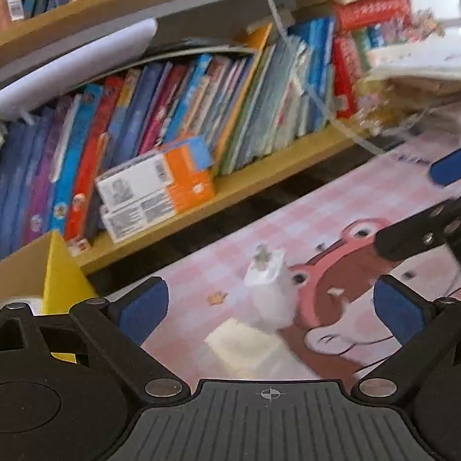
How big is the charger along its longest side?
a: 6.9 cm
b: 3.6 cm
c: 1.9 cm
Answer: a
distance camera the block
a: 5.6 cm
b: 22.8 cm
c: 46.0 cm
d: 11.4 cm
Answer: b
